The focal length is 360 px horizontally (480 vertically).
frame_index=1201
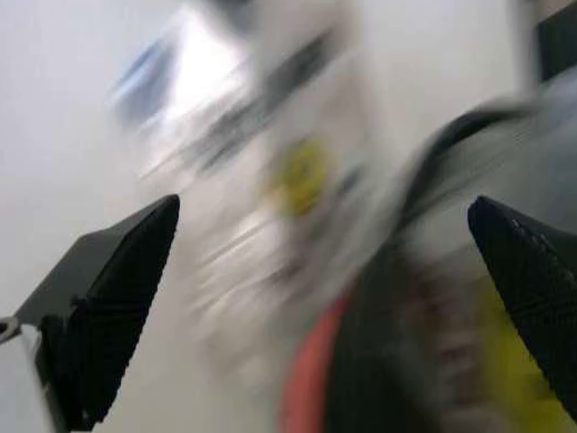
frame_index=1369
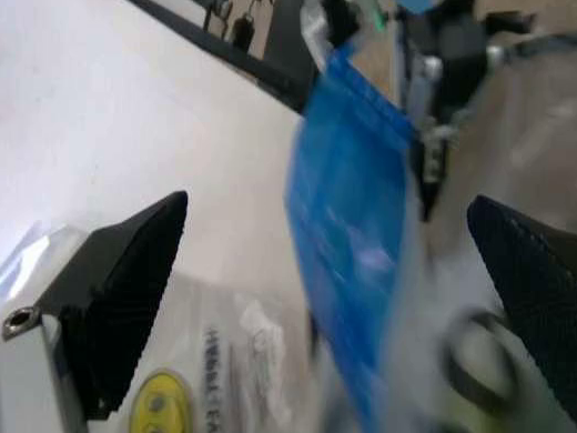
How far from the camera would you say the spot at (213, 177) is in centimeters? 58.6 cm
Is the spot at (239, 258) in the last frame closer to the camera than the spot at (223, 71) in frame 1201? no
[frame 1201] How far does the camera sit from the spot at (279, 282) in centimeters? 42.2 cm
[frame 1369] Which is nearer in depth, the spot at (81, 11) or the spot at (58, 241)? the spot at (58, 241)
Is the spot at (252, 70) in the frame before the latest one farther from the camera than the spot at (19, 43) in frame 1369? no
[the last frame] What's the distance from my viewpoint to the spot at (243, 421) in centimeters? 40.6 cm
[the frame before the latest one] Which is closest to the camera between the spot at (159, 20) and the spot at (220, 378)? the spot at (159, 20)
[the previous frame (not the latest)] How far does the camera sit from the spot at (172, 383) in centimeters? 49.0 cm
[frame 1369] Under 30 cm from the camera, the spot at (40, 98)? no
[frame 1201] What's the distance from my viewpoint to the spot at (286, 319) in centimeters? 42.6 cm
